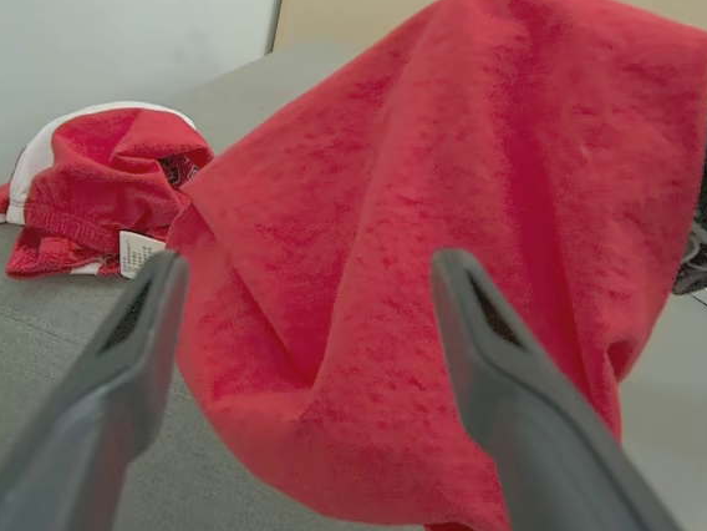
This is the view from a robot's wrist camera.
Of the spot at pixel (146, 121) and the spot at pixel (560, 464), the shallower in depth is the spot at pixel (560, 464).
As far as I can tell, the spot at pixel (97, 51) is 94.3 centimeters from the camera.
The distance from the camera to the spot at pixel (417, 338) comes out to 18.7 centimeters.
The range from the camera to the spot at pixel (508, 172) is 19.0 centimeters.
